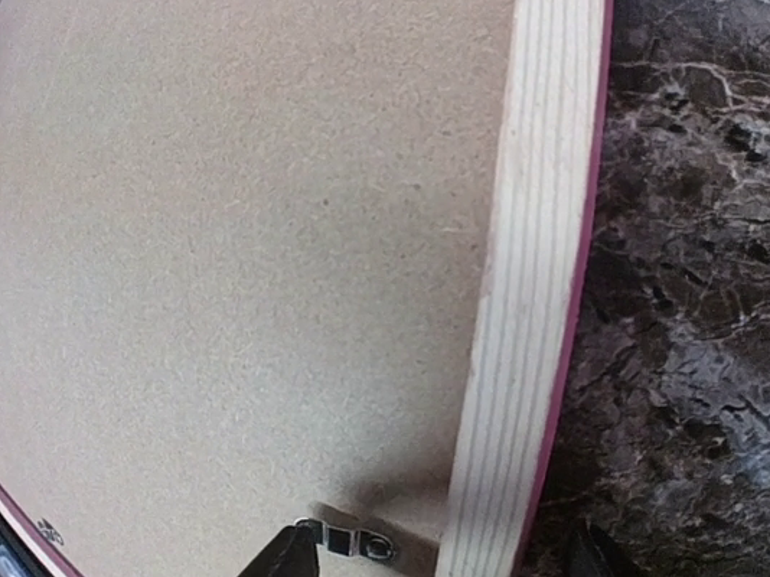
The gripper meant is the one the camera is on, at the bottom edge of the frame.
Measured only along the gripper's pointing direction, how far away from the fingertips is the metal clip seen at x=342, y=541? Reply in plain English. 0.4 inches from the fingertips.
Where's the metal clip seen at x=342, y=541 relative to the claw, left or right? Reply in plain English. I'd say left.
